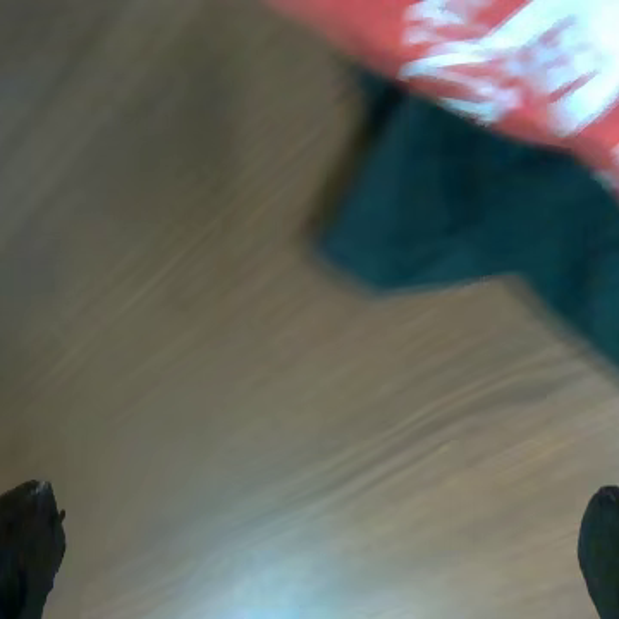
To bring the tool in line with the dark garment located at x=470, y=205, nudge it right.
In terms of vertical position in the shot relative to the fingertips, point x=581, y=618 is further down.
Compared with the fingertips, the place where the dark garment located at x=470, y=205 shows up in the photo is higher.
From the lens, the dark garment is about 26.9 cm away.
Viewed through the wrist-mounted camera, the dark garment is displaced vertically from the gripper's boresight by 0.4 cm up.
